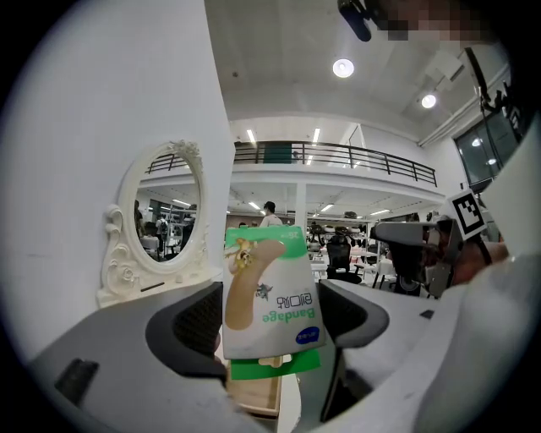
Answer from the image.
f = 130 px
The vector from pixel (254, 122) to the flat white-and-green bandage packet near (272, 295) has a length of 5.4 m.
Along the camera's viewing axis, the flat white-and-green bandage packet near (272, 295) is 0.1 m out.
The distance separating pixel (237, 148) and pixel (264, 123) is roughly 1.8 m.
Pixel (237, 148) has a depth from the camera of 3.4 m.
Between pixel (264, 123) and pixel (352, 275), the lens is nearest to pixel (352, 275).
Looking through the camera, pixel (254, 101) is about 3.2 m away.
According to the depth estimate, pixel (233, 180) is 3.2 m from the camera.
